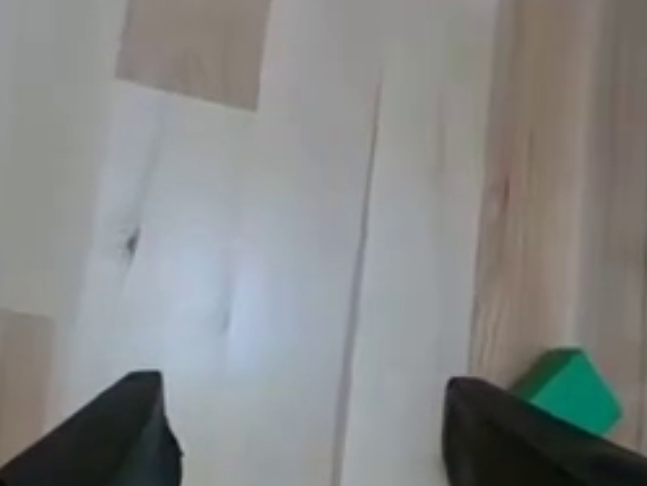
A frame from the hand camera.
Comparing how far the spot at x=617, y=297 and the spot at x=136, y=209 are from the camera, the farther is the spot at x=617, y=297.
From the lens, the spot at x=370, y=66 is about 29.0 centimetres away.
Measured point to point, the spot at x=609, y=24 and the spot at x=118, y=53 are 19.5 centimetres apart.
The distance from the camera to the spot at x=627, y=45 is 34.3 centimetres.
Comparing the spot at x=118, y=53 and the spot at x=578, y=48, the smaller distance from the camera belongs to the spot at x=118, y=53.
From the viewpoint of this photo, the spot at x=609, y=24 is 34.0 centimetres away.
